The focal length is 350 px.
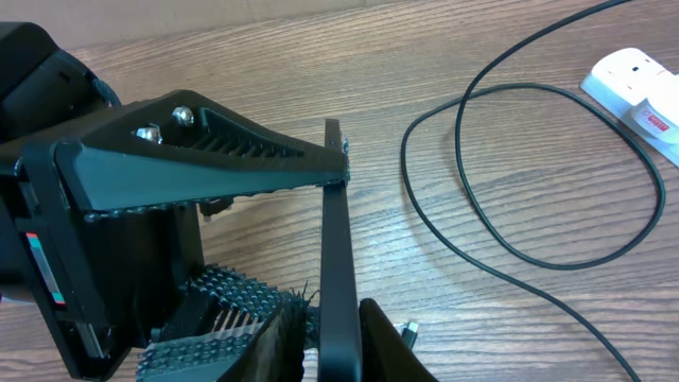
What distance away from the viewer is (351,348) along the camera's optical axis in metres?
0.069

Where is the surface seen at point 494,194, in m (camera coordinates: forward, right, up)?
(0.336, 0.155, -0.005)

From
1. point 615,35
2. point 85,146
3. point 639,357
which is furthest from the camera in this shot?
point 615,35

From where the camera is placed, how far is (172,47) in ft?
1.485

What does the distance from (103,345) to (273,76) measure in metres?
0.346

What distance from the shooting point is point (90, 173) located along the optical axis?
3.62 inches

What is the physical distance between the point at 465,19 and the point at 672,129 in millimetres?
240

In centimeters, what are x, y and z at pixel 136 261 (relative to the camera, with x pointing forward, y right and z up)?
(13.2, -7.7, -2.8)

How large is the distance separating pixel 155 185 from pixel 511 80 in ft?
1.300

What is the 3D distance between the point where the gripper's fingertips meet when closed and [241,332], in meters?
0.072

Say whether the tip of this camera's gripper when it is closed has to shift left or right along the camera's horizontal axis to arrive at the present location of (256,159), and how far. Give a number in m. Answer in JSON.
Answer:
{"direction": "left", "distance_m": 0.025}

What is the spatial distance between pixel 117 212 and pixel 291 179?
0.052 m

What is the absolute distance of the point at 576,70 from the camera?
14.90 inches

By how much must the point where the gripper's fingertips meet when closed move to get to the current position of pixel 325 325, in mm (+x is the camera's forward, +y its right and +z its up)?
(-21, -2, 6)

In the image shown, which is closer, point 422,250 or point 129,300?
point 129,300

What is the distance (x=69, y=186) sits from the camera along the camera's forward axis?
0.308 ft

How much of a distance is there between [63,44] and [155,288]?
478mm

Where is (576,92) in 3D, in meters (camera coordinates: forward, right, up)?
(0.368, 0.259, 0.105)

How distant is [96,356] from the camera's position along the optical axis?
13.4cm

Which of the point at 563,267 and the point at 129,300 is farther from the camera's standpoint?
the point at 563,267

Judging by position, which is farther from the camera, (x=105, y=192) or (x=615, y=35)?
(x=615, y=35)

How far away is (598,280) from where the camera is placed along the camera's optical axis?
299 mm

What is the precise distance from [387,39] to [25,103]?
36.4 centimetres

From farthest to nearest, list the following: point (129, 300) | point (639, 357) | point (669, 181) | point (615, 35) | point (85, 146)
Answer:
point (615, 35), point (669, 181), point (639, 357), point (129, 300), point (85, 146)

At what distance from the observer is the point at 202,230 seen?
35.2cm

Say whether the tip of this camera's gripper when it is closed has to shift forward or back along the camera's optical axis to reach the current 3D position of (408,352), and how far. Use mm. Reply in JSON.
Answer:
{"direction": "back", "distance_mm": 30}

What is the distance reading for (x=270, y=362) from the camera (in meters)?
0.061
